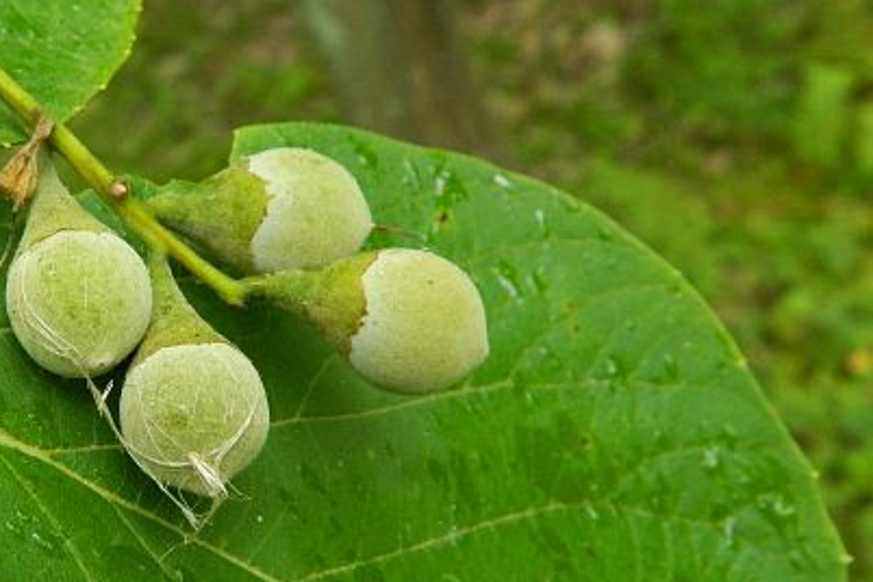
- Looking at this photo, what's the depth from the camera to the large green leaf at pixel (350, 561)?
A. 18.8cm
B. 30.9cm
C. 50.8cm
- A
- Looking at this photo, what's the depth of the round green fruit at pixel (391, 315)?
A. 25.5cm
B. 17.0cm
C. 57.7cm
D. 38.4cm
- B
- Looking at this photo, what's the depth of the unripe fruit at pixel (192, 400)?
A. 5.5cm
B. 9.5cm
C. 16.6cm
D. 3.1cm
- C
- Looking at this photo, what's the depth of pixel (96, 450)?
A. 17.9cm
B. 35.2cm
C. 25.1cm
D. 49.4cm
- A
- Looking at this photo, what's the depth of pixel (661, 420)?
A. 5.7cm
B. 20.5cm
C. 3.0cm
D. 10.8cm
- B
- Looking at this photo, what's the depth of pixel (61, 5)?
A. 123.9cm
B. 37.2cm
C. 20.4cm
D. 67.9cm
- C
